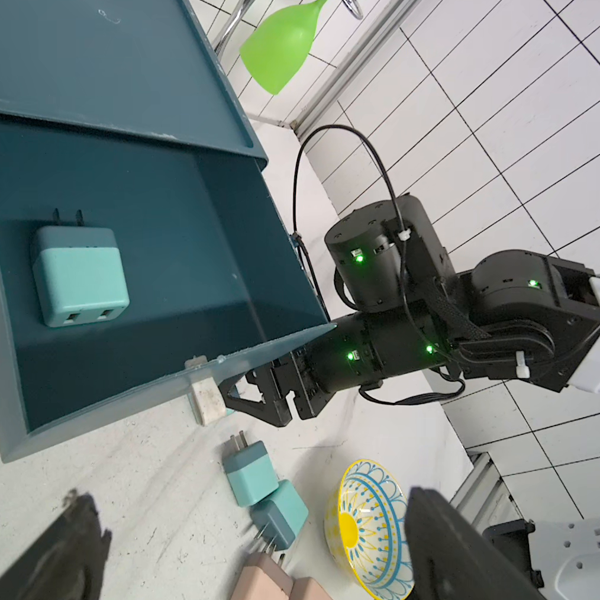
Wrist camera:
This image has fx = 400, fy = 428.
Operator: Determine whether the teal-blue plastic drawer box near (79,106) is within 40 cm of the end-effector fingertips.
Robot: Yes
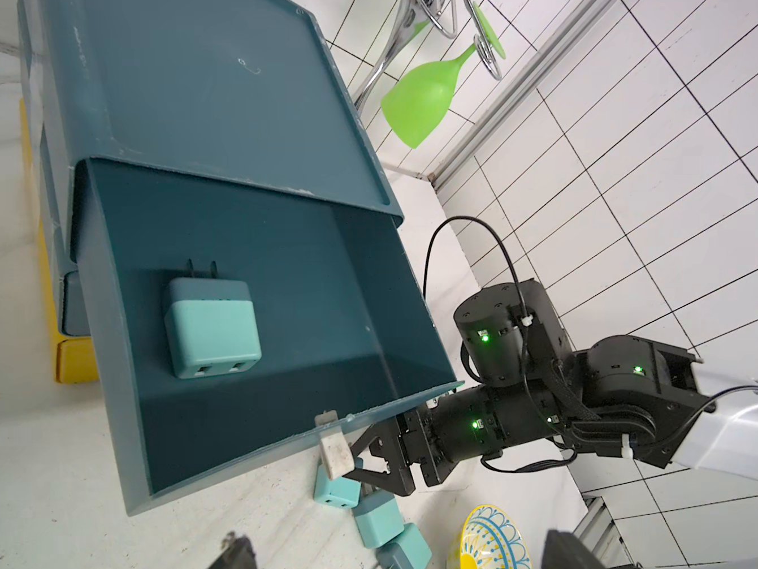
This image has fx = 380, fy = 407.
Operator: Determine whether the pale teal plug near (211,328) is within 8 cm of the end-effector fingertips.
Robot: No
